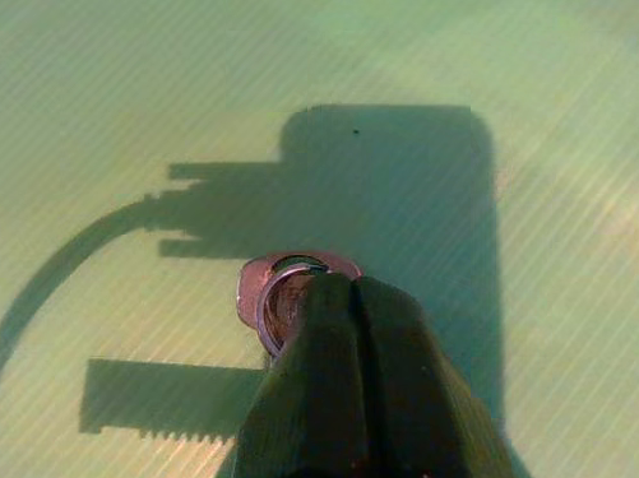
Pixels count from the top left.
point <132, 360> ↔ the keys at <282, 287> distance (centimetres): 4.2
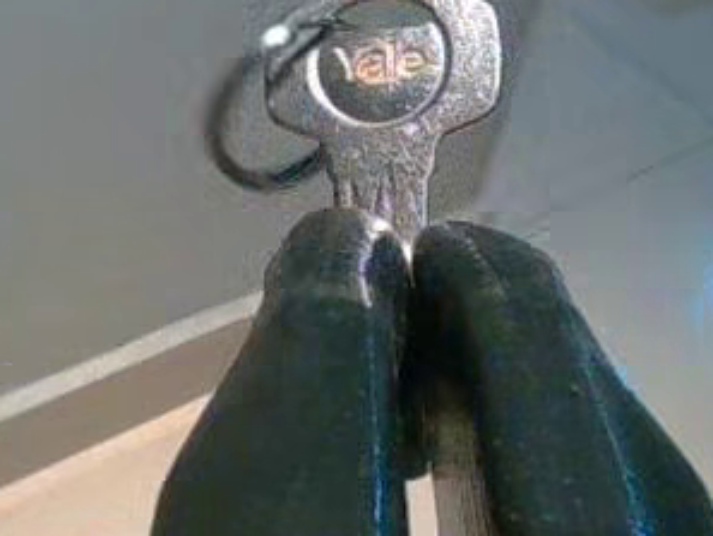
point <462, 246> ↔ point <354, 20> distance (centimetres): 4.5
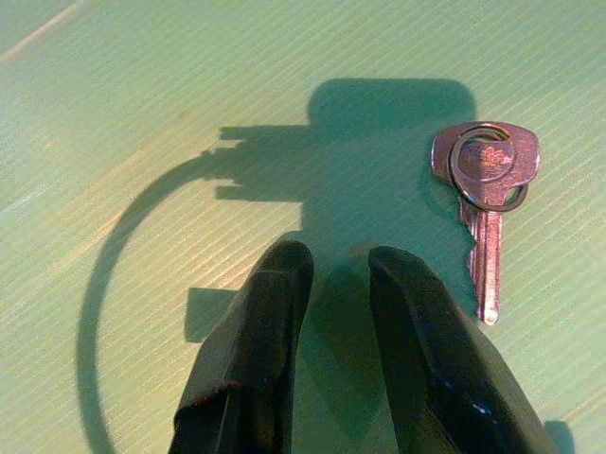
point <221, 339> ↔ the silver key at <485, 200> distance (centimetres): 7.9
